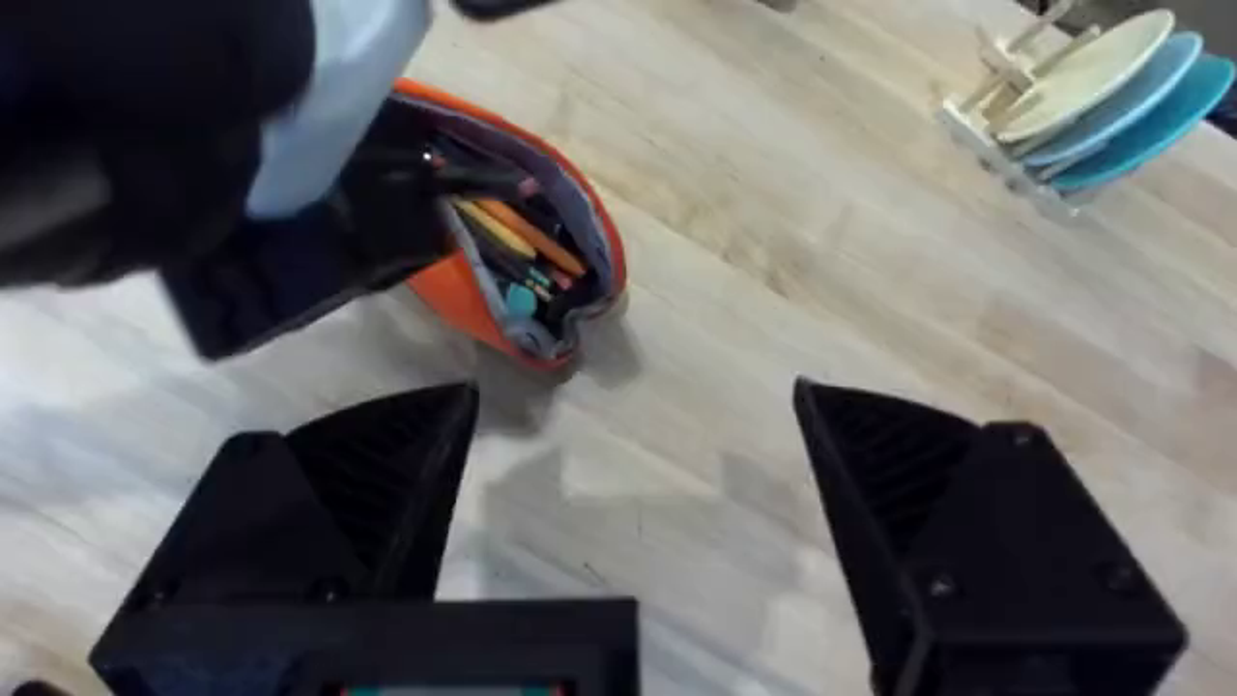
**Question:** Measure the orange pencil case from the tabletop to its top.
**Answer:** approx. 10.0 centimetres

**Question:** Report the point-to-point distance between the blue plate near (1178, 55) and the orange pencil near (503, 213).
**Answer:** approx. 41.7 centimetres

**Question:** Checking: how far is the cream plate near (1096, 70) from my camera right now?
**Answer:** approx. 45.2 centimetres

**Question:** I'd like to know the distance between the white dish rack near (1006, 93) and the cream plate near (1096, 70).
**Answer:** approx. 7.7 centimetres

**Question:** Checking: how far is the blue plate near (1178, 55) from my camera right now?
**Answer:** approx. 42.4 centimetres

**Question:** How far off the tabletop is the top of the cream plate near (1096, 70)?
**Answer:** approx. 10.5 centimetres

